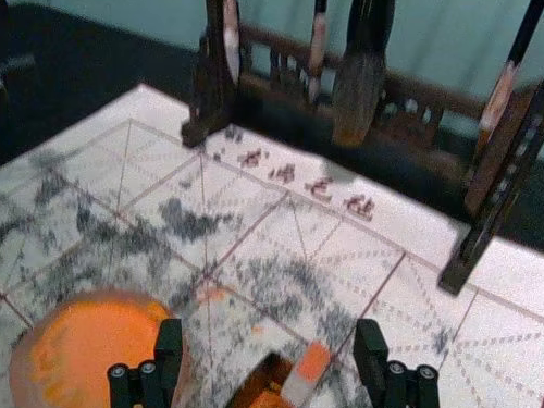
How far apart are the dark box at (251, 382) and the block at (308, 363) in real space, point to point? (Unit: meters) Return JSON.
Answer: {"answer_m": 0.048}
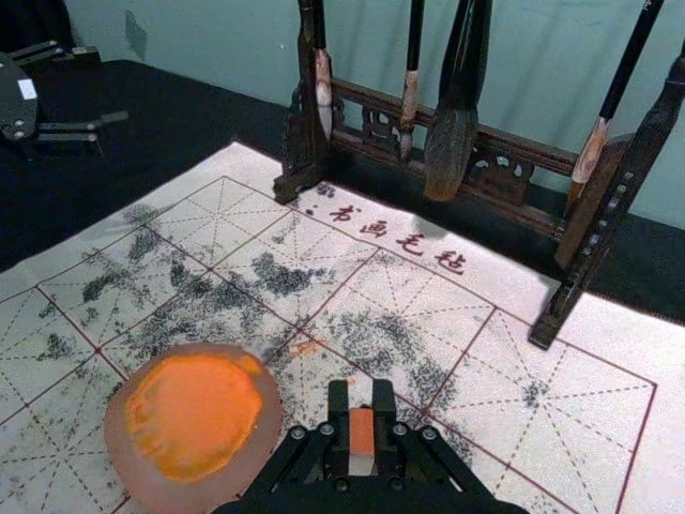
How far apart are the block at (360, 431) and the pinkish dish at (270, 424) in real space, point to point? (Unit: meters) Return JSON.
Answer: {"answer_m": 0.104}
